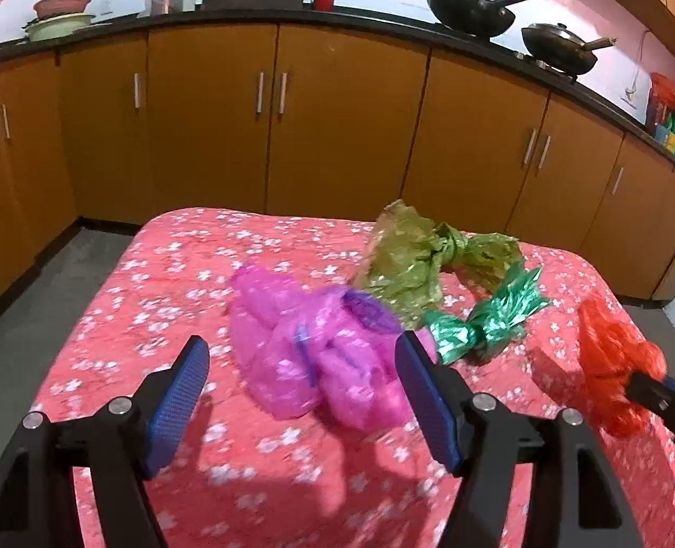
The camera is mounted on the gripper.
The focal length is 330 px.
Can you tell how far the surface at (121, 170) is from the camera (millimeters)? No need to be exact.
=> 851 millimetres.
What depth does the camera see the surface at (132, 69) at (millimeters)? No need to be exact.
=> 657 millimetres.
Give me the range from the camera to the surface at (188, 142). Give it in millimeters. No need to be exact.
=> 806 millimetres.
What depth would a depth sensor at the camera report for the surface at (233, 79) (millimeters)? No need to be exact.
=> 702 millimetres.
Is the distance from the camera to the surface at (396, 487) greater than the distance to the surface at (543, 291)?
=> No.
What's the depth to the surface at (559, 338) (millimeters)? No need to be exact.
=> 240 millimetres.
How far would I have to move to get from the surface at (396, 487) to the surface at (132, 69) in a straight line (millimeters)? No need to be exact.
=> 1050 millimetres.
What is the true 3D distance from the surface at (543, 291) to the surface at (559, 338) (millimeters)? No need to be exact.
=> 64 millimetres.
